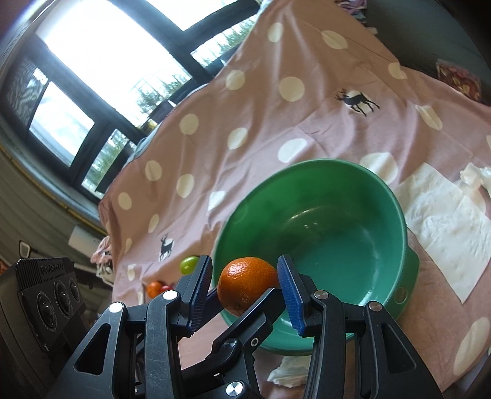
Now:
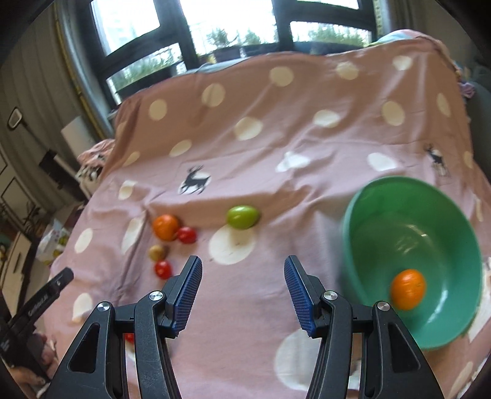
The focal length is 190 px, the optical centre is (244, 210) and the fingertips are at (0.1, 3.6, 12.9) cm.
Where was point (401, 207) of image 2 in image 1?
[299, 196]
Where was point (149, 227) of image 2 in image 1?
[147, 295]
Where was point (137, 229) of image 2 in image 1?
[141, 299]
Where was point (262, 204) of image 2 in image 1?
[199, 250]
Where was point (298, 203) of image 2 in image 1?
[217, 238]
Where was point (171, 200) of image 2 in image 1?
[153, 270]
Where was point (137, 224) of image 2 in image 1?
[140, 296]
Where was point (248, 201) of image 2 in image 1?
[189, 252]
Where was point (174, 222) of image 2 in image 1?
[158, 285]
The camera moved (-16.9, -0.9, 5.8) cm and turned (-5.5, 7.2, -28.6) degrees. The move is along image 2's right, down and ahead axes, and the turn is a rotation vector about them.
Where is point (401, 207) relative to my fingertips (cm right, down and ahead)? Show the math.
In image 1: (299, 196)
Lens distortion: too large to triangulate
Estimated depth ≈ 19.7 cm
Right of the camera ≈ 21.9 cm
Down from the camera ≈ -0.4 cm
From the fingertips = (right, down, depth) − fingertips = (21.9, -0.4, 19.7) − (0.1, 3.6, 12.9) = (21.8, -4.0, 6.8) cm
Between the fingers? no
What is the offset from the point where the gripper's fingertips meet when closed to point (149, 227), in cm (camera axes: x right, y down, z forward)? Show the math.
In image 1: (147, 295)
Lens distortion: too large to triangulate
Estimated depth ≈ 29.6 cm
Right of the camera ≈ -16.3 cm
Down from the camera ≈ 2.9 cm
From the fingertips = (right, down, depth) − fingertips = (-16.3, 2.9, 29.6) − (0.1, 3.6, 12.9) = (-16.4, -0.7, 16.7) cm
Between the fingers? no
